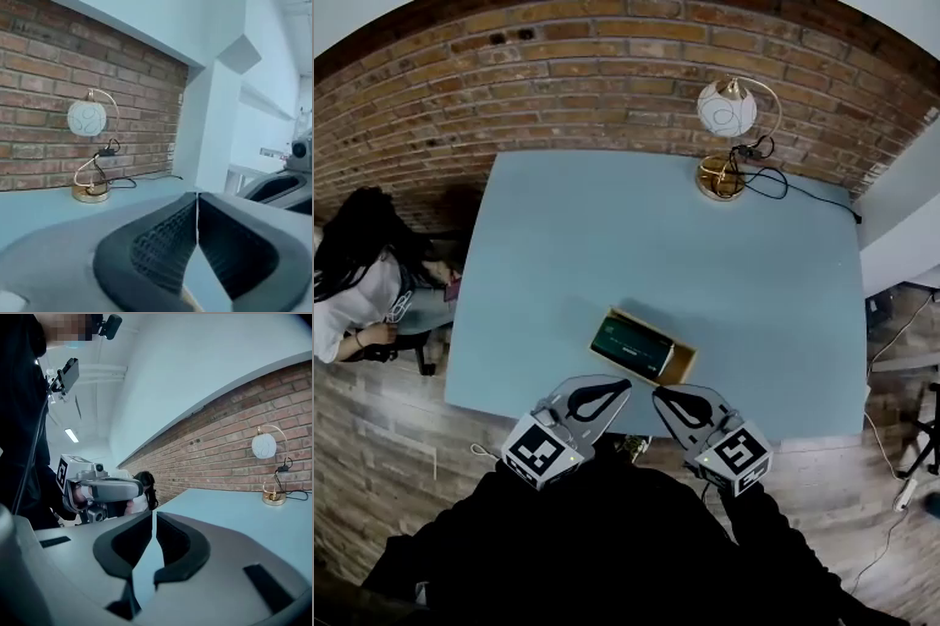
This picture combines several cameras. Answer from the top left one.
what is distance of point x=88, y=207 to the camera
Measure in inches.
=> 26 in
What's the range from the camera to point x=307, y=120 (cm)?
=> 339 cm
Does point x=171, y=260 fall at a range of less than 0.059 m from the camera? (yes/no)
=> no
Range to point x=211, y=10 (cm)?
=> 79 cm
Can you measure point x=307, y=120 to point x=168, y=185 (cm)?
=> 446 cm
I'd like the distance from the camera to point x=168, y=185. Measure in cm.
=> 94 cm
